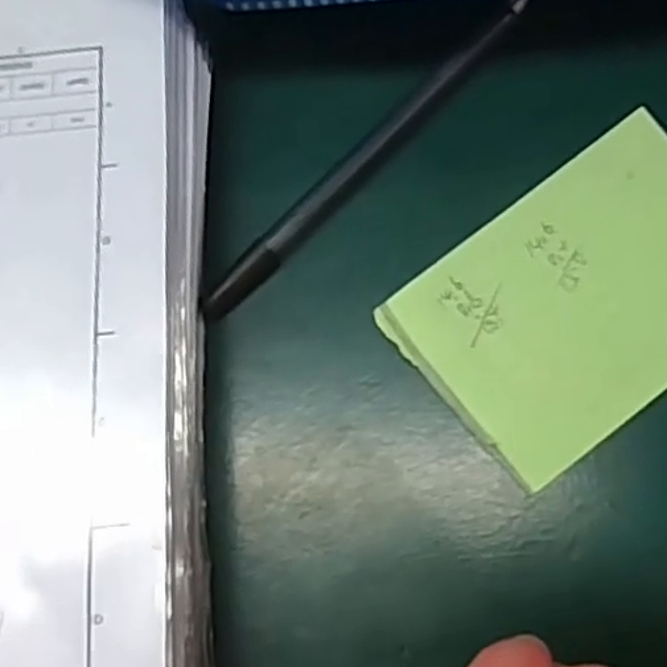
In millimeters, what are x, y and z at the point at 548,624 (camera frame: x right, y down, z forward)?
(55, 74, 210)

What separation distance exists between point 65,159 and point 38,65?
0.03 meters

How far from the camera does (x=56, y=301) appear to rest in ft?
0.70

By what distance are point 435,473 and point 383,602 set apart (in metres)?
0.04

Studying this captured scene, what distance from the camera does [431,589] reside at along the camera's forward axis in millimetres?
218

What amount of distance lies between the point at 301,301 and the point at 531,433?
0.07 m

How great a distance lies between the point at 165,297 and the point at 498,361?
3.58 inches

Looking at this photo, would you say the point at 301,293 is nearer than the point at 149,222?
No

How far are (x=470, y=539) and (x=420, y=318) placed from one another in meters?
0.06

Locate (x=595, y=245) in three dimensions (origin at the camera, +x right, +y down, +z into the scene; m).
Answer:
(0.074, -0.025, 0.233)

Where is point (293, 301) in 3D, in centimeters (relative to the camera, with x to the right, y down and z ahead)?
(-1.1, -0.9, 24.2)

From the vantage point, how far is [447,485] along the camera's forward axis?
22.3 centimetres

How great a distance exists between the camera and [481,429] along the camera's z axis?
0.22m

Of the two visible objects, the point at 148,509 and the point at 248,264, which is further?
the point at 248,264

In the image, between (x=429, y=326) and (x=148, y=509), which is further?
(x=429, y=326)

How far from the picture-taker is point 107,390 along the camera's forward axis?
0.672 feet

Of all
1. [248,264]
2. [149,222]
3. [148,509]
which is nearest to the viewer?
[148,509]

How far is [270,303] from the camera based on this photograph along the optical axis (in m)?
0.24

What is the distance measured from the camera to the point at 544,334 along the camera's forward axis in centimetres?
22.9

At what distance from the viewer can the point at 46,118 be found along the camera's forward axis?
227mm

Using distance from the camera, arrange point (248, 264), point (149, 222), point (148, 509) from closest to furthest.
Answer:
point (148, 509), point (149, 222), point (248, 264)

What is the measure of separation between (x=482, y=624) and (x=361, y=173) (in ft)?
0.43

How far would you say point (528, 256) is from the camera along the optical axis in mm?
235
